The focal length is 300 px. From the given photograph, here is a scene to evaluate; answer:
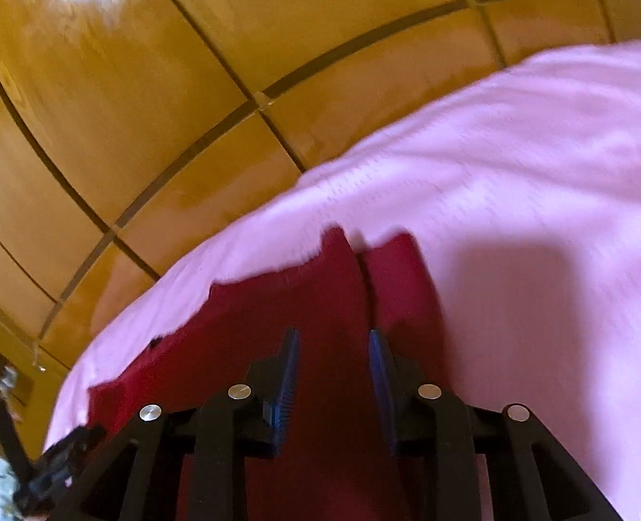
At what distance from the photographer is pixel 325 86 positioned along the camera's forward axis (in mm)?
372

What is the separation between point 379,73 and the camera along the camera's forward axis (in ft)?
1.20

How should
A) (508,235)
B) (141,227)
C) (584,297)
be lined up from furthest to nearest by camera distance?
(141,227)
(508,235)
(584,297)

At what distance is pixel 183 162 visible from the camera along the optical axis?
0.42 meters

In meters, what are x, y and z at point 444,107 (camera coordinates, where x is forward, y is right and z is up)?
(0.341, 0.165, 0.208)

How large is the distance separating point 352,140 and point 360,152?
0.247 ft

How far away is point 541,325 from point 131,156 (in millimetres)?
543

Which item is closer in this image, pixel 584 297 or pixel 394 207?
pixel 584 297

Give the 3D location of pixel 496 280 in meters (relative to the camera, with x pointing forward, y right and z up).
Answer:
(0.147, 0.099, -0.011)

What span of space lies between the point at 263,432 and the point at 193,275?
38.0cm

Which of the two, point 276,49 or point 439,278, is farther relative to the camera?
point 276,49

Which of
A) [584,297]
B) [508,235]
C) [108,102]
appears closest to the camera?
[584,297]

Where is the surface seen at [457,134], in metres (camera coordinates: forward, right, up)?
(0.268, 0.142, 0.132)

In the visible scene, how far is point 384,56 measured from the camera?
0.35 metres

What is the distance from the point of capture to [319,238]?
0.28m

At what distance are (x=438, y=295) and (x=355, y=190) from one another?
170 millimetres

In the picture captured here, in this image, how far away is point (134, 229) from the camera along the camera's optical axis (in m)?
0.48

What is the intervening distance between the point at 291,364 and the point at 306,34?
40.3 cm

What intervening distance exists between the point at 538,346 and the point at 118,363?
569 millimetres

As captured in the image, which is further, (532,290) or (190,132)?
(190,132)

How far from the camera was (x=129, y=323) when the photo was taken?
471 mm

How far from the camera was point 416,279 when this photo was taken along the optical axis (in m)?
0.17

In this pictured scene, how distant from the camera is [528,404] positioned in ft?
0.32
